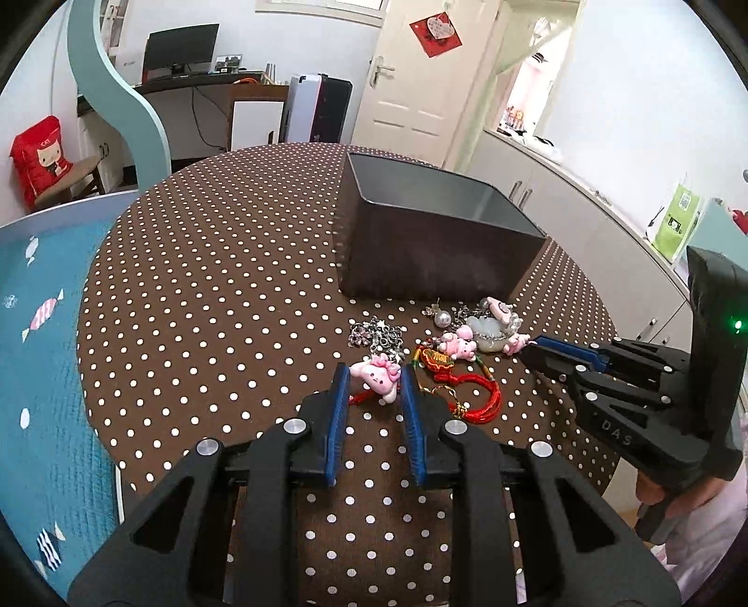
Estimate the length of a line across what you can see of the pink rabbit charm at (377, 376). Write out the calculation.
Real span ≈ 1.5 cm
Edge pixels: (369, 387), (390, 360)
Span in pixels = √((390 − 369)² + (387 − 360)²) = 34 px
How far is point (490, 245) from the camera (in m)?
0.18
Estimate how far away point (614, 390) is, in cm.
10.7
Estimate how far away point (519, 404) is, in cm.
15.8
